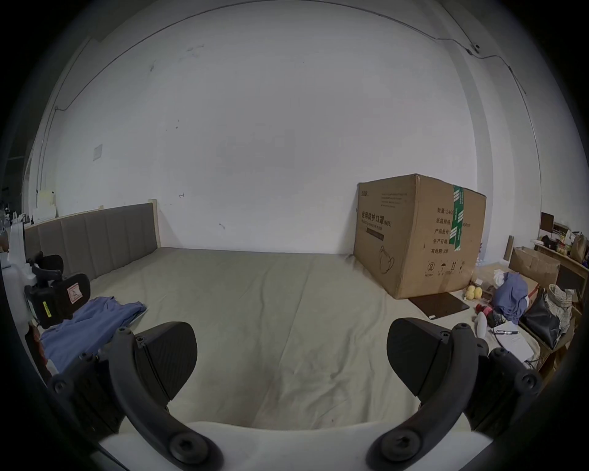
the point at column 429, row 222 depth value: 52.7 cm.
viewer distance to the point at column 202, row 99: 90.3 cm.
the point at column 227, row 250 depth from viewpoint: 111.9 cm.
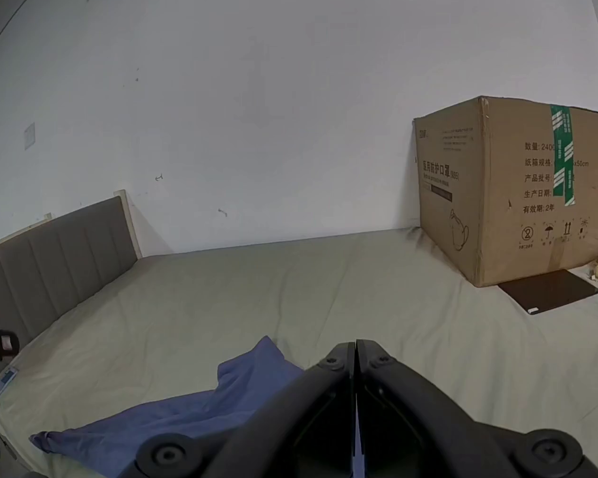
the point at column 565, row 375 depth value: 25.7 cm.
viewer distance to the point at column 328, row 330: 56.9 cm.
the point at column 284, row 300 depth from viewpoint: 72.9 cm.
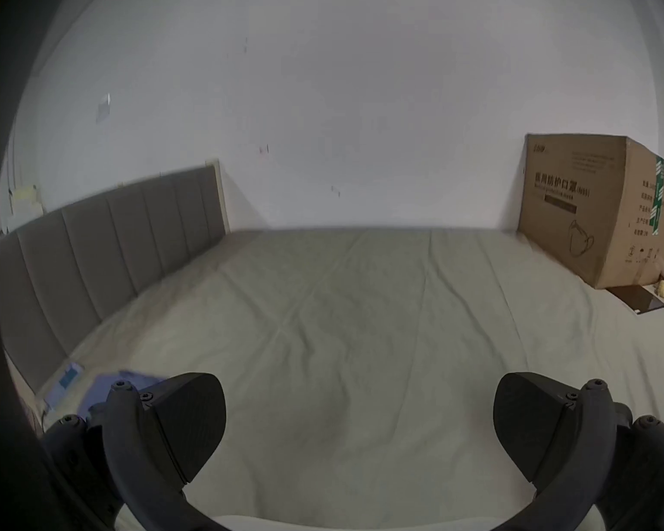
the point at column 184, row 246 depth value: 87.2 cm.
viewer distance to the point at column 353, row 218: 110.8 cm.
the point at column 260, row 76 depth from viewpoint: 87.3 cm.
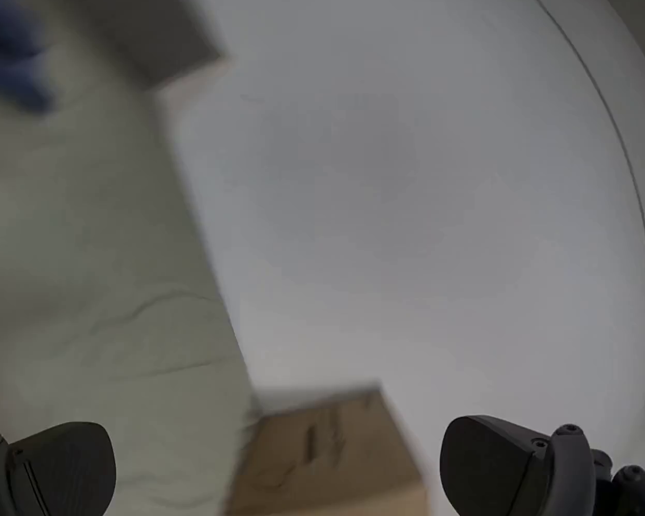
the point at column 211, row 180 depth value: 108.0 cm.
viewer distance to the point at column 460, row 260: 115.3 cm.
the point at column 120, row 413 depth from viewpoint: 35.6 cm.
